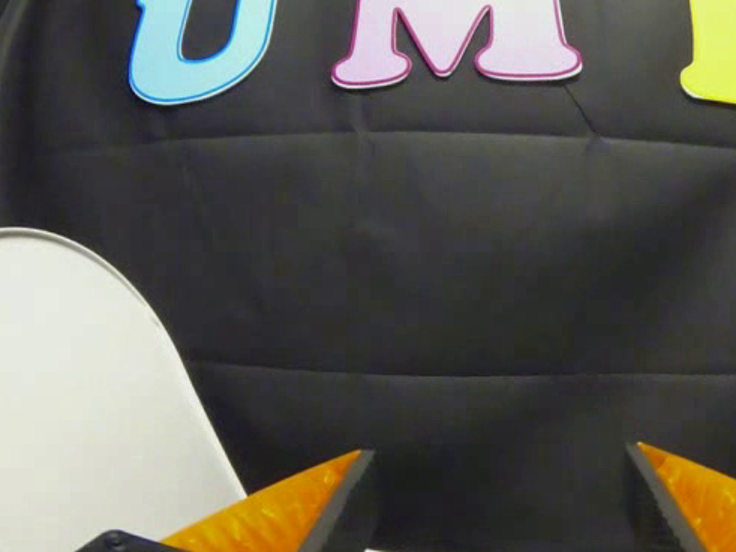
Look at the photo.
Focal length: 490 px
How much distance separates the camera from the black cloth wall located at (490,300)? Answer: approx. 67 cm
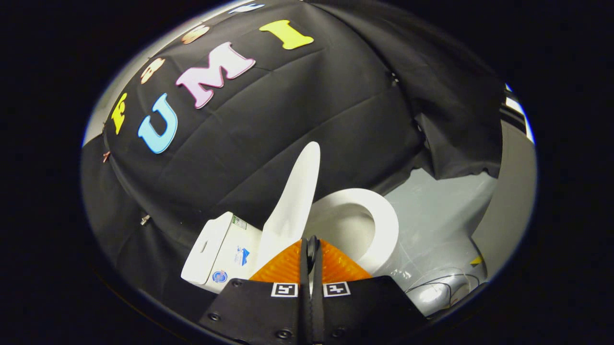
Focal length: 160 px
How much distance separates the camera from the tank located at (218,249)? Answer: approx. 36 cm
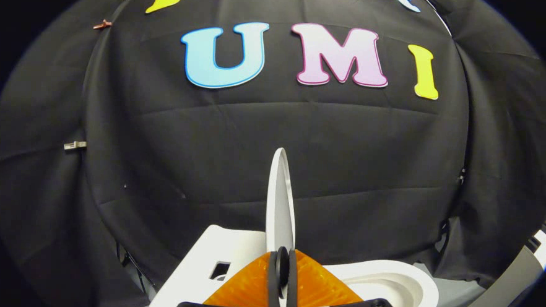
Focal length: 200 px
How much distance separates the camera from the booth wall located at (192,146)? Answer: approx. 69 cm
